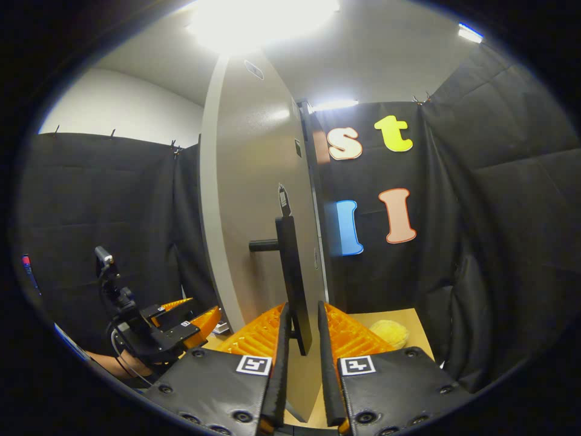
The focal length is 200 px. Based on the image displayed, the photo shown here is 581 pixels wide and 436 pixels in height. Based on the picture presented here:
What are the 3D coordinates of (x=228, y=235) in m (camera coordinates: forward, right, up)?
(0.127, -0.043, -0.013)

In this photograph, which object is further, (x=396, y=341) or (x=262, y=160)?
(x=396, y=341)

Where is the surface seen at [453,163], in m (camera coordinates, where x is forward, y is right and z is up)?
(0.650, 0.776, 0.307)

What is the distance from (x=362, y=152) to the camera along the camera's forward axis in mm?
934

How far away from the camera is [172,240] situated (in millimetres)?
1134

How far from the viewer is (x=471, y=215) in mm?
571

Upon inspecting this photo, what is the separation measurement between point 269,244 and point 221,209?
0.154 ft

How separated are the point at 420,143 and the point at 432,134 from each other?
10.4 centimetres

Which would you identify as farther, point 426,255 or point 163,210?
point 163,210

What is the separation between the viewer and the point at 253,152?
0.180 m

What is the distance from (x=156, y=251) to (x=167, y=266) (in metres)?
0.167

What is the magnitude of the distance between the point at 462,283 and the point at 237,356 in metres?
1.082

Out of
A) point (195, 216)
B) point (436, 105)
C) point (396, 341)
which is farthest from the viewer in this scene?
point (195, 216)

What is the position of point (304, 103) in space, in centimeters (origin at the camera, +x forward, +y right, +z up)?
(43.9, 3.0, 35.4)

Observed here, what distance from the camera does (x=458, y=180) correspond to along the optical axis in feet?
2.105

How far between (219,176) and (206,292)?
3.848 feet

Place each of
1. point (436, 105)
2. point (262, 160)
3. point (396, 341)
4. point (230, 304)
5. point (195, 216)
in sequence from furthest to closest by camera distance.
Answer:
1. point (195, 216)
2. point (436, 105)
3. point (396, 341)
4. point (262, 160)
5. point (230, 304)

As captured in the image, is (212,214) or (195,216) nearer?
(212,214)

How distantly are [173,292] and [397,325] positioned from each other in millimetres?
1331

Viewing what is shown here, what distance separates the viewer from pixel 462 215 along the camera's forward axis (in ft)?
2.183

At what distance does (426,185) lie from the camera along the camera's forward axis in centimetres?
83.1

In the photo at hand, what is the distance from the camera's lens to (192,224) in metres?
1.117

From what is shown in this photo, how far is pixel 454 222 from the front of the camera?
2.350 ft
